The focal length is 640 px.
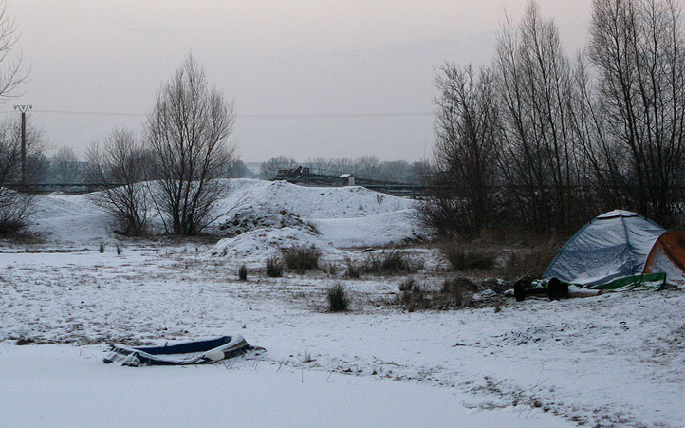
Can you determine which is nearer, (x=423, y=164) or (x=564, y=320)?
(x=564, y=320)

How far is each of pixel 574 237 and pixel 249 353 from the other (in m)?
7.92

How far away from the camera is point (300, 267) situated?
58.9 ft

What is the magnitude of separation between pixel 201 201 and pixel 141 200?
350cm

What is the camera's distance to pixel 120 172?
33131 mm

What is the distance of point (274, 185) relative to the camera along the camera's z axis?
41.7 m

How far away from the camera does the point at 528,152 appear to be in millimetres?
26417

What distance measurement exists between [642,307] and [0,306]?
30.9 feet

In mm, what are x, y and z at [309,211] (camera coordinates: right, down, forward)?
(-2074, -175, 40354)

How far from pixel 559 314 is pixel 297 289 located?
5785 millimetres

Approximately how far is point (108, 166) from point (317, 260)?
63.8 ft

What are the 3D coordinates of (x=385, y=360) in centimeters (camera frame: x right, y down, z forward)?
(46, 158, 697)

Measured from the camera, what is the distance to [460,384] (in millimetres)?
5929

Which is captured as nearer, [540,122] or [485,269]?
[485,269]

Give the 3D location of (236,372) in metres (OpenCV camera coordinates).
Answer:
(-1.04, 1.56, 6.26)

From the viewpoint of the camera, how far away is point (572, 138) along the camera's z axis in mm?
25260

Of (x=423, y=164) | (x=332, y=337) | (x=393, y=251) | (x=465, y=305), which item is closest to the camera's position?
(x=332, y=337)

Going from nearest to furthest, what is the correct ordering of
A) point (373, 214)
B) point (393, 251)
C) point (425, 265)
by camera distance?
point (425, 265) < point (393, 251) < point (373, 214)

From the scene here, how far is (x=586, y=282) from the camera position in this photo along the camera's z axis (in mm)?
11670

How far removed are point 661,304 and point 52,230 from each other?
28.2m

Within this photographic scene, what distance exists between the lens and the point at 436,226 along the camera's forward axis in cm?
2935

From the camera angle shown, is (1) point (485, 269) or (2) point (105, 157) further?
(2) point (105, 157)

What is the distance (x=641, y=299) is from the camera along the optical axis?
9702mm
